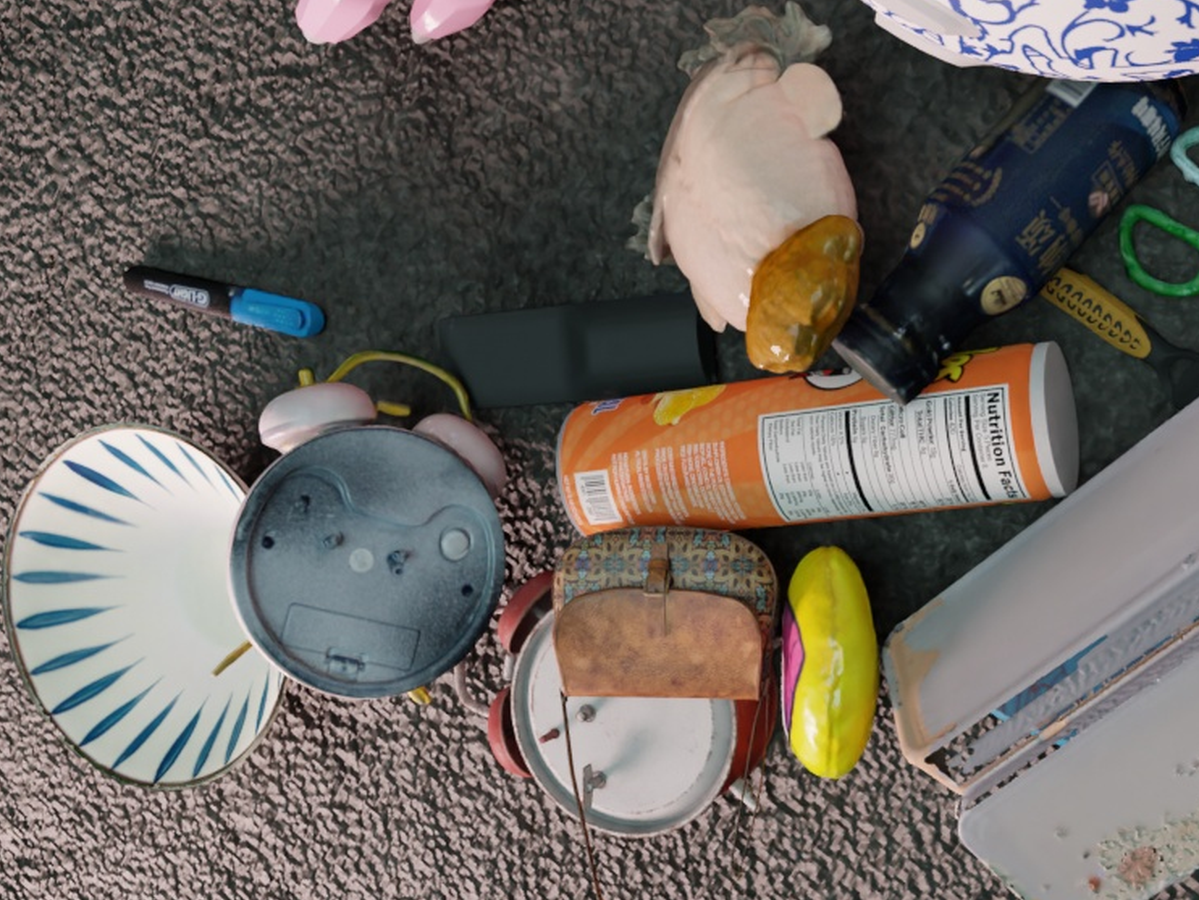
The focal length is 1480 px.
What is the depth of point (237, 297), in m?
0.741
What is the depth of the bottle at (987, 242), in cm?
56.4
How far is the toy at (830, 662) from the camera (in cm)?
61.0
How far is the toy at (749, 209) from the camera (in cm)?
58.5
